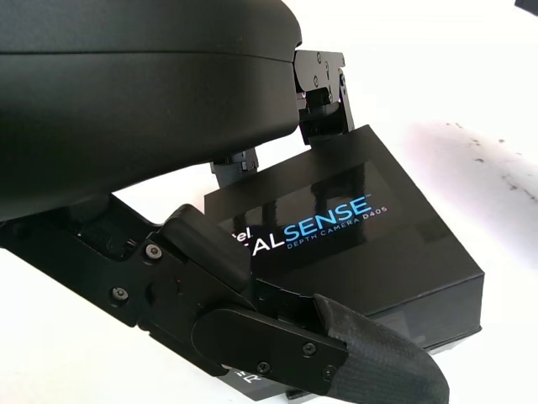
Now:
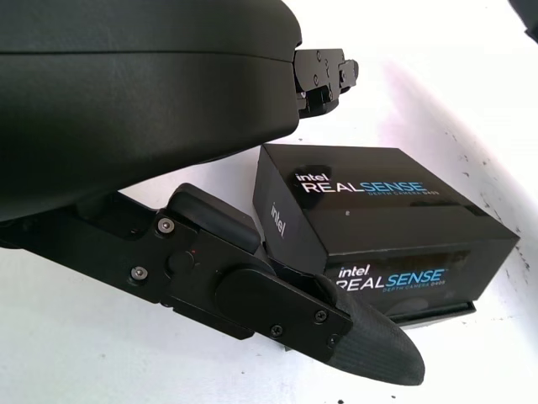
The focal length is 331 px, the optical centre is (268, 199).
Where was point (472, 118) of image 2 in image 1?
[476, 97]
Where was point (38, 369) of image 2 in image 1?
out of view
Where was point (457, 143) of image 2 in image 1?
[461, 130]
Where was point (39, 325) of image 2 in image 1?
out of view
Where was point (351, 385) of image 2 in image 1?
out of view
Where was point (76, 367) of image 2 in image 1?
out of view
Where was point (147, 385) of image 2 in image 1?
out of view
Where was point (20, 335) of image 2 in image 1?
out of view
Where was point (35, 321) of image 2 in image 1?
out of view
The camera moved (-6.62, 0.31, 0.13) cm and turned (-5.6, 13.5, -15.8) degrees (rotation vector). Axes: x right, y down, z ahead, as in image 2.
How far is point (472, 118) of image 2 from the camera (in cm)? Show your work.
Same point in image 1: (476, 97)
Lens distortion: small
With the camera's turn undone = (476, 97) rotated by (5.6, -13.5, 15.8) degrees = (405, 121)
Parallax in x = 405 - 472 = -67 px
Pixels from centre = 405 - 268 = 137 px
Depth = (focal length * move right - pixels from centre * move ahead) / parallax = (331 * (-6.62) - 137 * 0.13) / (-67) = (-2191.22 - 17.81) / (-67) = -2209.03 / (-67) = 33.0 cm
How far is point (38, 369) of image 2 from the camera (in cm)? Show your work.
Same point in image 1: out of view, so can't triangulate
Depth by eye: about 14.0 cm
